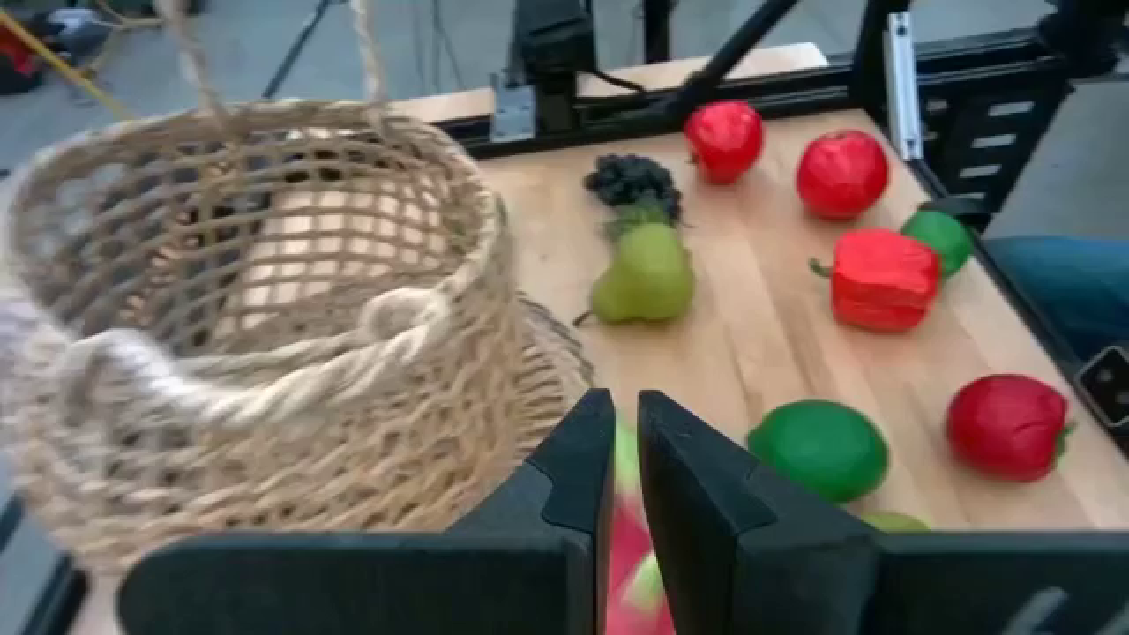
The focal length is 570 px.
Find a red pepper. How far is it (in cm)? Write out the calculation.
Position in the image: (884, 274)
Endpoints: (862, 325), (885, 230)
Size in the image = √((885 − 862)² + (325 − 230)²) = 98 px
Real size ≈ 7.6 cm
Distance from the camera = focal length × real size ÷ size in the image = 570 × 7.6 ÷ 98 = 44.2 cm
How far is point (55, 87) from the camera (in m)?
3.264
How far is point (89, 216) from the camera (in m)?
0.359
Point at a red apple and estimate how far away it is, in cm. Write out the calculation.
Position in the image: (844, 168)
Endpoints: (843, 131), (843, 219)
Size in the image = 219 − 131 = 88 px
Real size ≈ 8.2 cm
Distance from the camera = focal length × real size ÷ size in the image = 570 × 8.2 ÷ 88 = 53.1 cm
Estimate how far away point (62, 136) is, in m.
2.849
